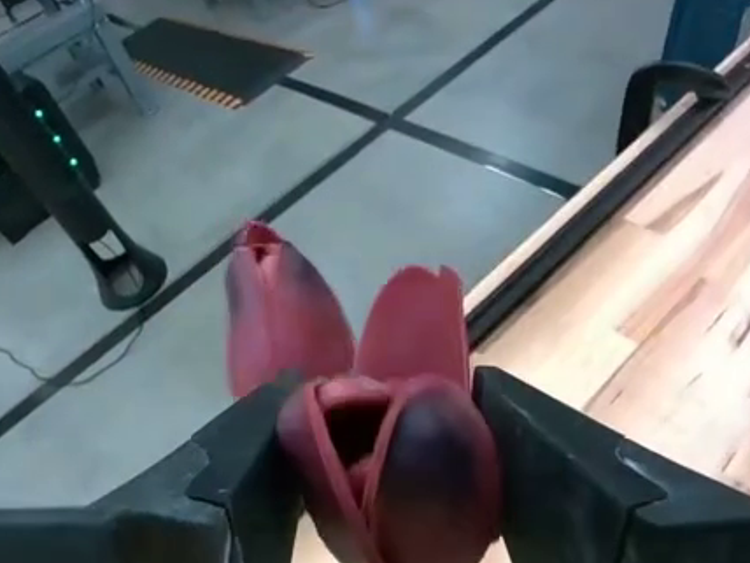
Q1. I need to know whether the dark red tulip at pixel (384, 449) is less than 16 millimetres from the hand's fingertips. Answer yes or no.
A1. No

